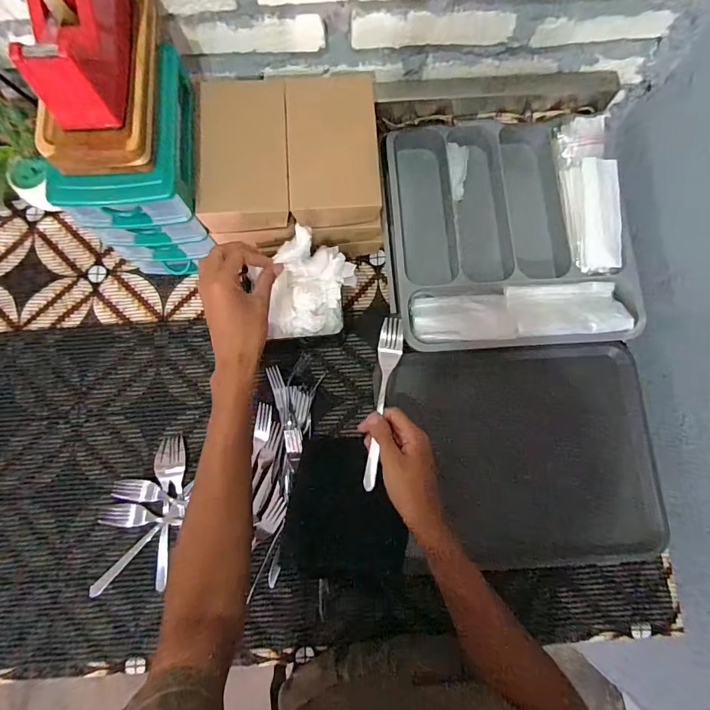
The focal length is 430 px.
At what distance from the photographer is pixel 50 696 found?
1.26m

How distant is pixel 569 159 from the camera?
1.956ft

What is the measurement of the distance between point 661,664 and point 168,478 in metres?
0.83

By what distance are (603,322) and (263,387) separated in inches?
18.29

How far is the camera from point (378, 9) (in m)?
0.51

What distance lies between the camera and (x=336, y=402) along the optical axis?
0.60 m

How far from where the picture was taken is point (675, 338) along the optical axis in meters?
0.62

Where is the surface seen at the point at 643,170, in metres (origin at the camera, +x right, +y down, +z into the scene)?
(0.440, -0.281, 0.657)

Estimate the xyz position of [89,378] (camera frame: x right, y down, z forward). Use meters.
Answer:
(-0.373, 0.033, 0.607)

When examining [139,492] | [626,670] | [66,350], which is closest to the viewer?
[139,492]

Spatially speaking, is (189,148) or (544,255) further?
(544,255)

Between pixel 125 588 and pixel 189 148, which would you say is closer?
pixel 189 148

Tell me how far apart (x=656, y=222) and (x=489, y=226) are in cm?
24.5

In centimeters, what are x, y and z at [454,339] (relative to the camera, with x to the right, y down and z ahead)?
(13.5, -2.1, 58.7)

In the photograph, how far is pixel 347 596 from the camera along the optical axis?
54.4 cm

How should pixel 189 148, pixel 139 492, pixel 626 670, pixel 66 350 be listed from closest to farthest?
1. pixel 189 148
2. pixel 139 492
3. pixel 66 350
4. pixel 626 670

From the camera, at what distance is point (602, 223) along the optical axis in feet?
1.92

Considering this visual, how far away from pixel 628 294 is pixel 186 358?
62.2cm

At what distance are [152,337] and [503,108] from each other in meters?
0.61

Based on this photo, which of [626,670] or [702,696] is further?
[626,670]

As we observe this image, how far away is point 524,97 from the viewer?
62.6 centimetres

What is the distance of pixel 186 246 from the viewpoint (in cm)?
57.0

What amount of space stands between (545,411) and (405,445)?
0.26 metres
